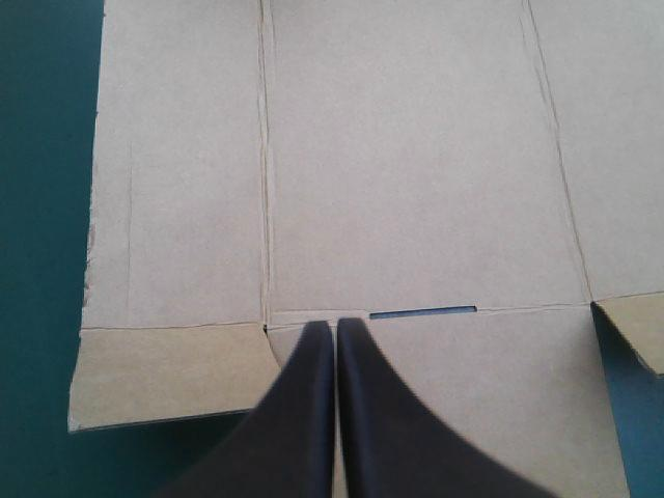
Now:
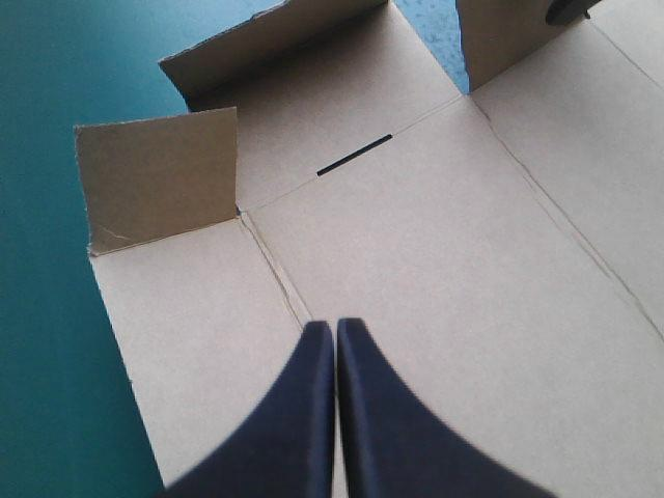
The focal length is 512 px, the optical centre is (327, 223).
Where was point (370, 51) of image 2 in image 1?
out of view
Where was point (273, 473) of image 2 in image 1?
on the gripper
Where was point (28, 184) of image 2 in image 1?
out of view
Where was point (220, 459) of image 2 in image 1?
on the gripper
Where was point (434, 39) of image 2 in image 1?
out of view
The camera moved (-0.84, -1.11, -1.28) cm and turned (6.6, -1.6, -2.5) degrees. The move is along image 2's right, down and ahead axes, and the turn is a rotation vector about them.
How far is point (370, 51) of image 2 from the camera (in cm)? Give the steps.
Same point in image 1: out of view, so can't triangulate
Depth ≈ 40.0 cm
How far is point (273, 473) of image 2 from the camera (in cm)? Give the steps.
Same point in image 1: it moves with the camera, so can't triangulate
Depth ≈ 6.3 cm
